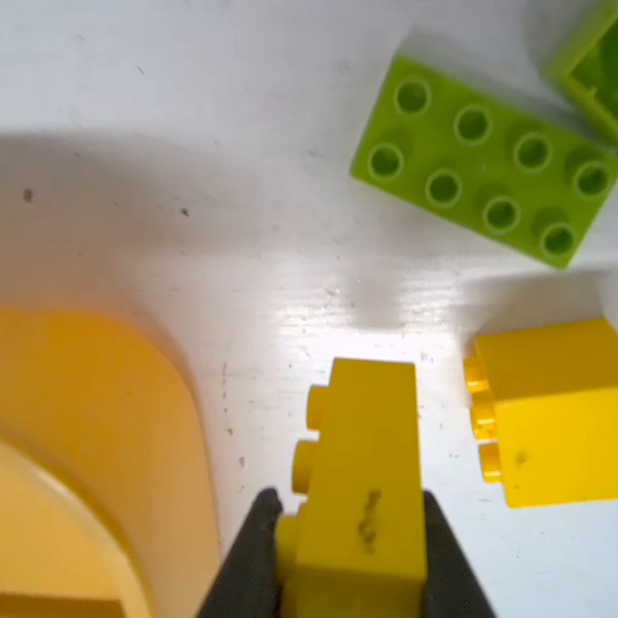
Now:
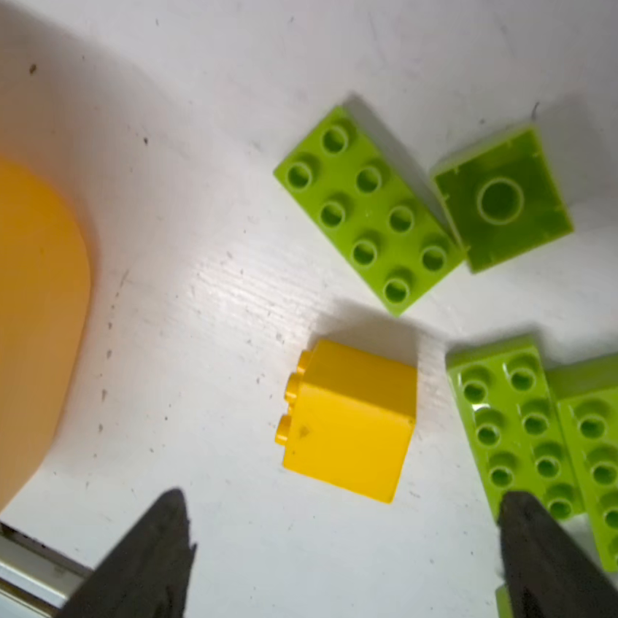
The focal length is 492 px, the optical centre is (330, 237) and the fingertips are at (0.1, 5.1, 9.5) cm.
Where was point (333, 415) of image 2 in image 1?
[552, 423]
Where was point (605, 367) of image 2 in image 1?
out of view
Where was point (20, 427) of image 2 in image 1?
[186, 580]
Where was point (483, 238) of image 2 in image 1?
out of view
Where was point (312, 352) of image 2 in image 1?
[477, 357]
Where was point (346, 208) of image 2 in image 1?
[458, 171]
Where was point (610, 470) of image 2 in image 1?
out of view
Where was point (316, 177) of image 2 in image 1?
[407, 152]
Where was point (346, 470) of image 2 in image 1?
[592, 478]
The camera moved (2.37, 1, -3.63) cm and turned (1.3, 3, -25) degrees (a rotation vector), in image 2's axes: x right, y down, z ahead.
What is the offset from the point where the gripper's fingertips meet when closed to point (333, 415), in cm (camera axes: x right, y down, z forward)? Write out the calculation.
Same point in image 1: (552, 423)
Lens distortion: small
Corrected for the turn = (552, 423) rotated by (-1.3, -3, 25) degrees = (425, 503)
Disparity in x = 425 - 333 = 92 px
Pixels from centre = 425 - 330 = 95 px
Depth = (focal length * move right - pixels from centre * move ahead) / disparity = (492 * 2.37 - 95 * (-3.63)) / 92 = (1166.04 - (-344.85)) / 92 = 1510.89 / 92 = 16.4 cm
Right of the camera ≈ 0.1 cm
Down from the camera ≈ 5.6 cm
Offset = (right, down, depth) - fingertips = (0.1, 5.6, 16.4) - (0.1, 5.1, 9.5) = (0.0, 0.5, 6.9) cm
Would closing now pinch that exact spot? no
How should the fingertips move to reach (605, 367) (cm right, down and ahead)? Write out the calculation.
Same point in image 1: out of view, so can't triangulate
Depth ≈ 16.7 cm
Right of the camera ≈ 9.3 cm
Down from the camera ≈ 4.1 cm
Offset = (right, down, depth) - fingertips = (9.3, 4.1, 16.7) - (0.1, 5.1, 9.5) = (9.2, -1.0, 7.2) cm
Would closing now pinch that exact spot? no
